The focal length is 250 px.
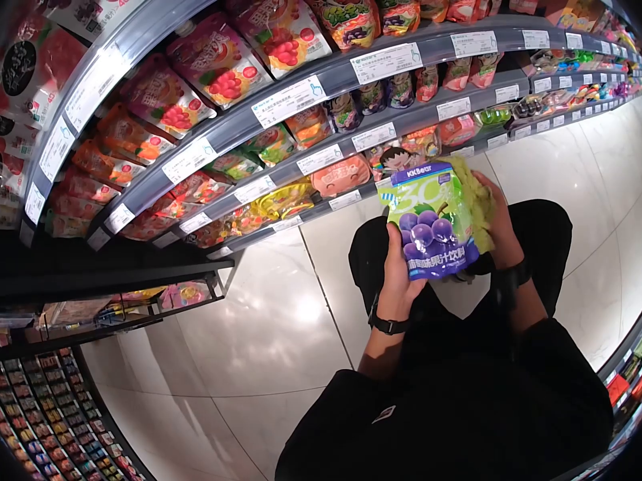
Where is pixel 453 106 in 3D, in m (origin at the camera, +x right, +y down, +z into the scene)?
(0.306, -0.305, 0.447)

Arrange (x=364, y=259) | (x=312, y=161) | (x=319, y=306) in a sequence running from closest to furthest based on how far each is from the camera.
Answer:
(x=312, y=161), (x=364, y=259), (x=319, y=306)

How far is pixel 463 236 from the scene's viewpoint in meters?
0.32

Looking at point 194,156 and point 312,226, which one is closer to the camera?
point 194,156

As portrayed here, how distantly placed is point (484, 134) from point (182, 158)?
85.2 cm

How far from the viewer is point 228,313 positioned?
3.321ft

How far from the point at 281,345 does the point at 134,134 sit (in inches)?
36.25

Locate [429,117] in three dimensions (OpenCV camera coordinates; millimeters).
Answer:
(245, -274, 467)

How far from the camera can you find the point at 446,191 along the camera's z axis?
32.4cm

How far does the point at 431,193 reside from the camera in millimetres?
326

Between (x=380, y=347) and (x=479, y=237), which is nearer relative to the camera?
(x=479, y=237)

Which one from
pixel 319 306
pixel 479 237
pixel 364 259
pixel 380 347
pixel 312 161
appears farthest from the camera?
pixel 319 306

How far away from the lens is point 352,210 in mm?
900

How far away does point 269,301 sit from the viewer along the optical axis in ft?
3.19

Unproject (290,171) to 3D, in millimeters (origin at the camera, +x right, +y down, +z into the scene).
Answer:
(-67, -152, 526)

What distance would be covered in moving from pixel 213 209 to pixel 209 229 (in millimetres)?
201

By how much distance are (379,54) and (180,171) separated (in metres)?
0.34

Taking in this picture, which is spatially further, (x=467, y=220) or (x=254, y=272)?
(x=254, y=272)

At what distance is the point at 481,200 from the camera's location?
31.0cm

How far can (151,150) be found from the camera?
0.969 ft

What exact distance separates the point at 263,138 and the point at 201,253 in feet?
1.94

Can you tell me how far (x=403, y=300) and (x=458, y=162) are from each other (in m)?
0.24

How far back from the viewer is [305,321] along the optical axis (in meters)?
0.94
